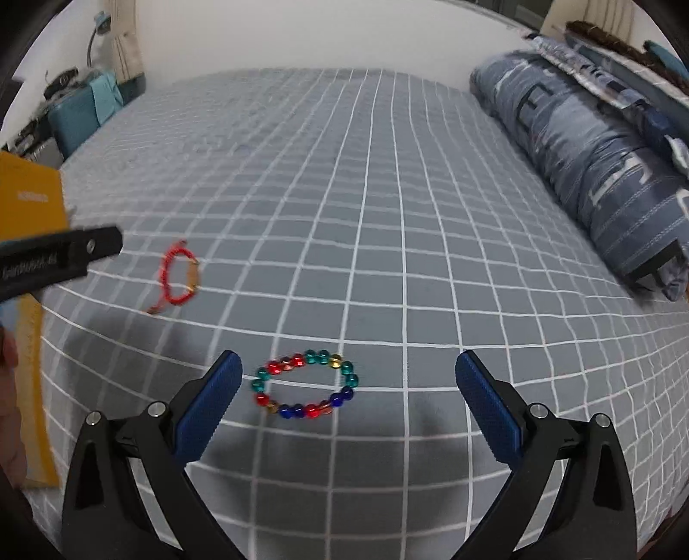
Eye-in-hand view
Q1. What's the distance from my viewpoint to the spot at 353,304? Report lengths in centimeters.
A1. 23 cm

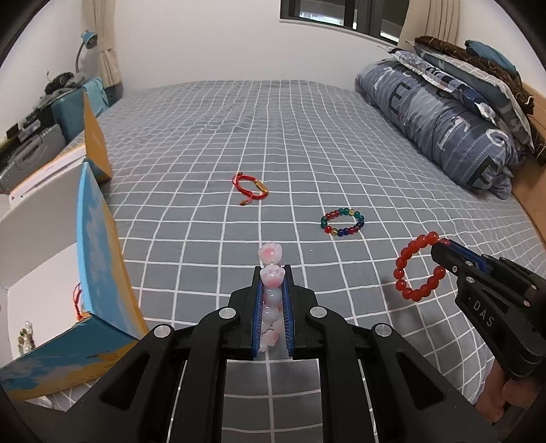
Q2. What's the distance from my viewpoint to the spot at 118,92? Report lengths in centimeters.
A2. 87 cm

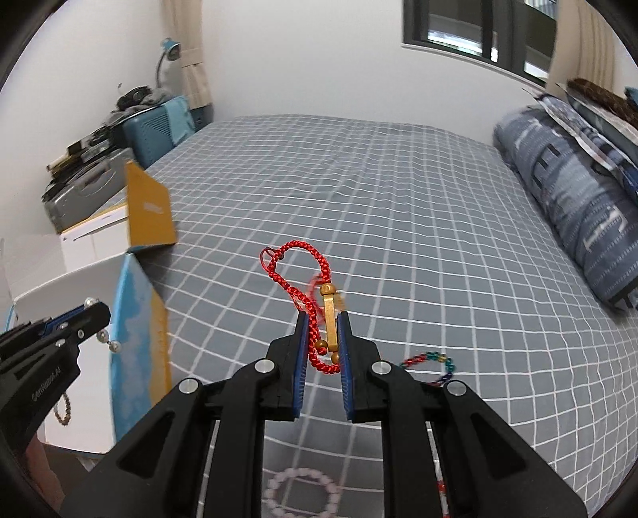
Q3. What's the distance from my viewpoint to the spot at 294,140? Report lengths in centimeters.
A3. 85 cm

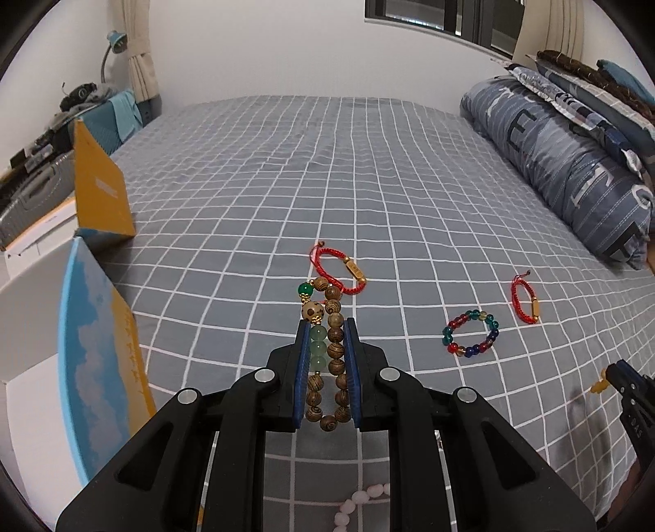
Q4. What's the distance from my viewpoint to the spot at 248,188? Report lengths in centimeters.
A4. 43 cm

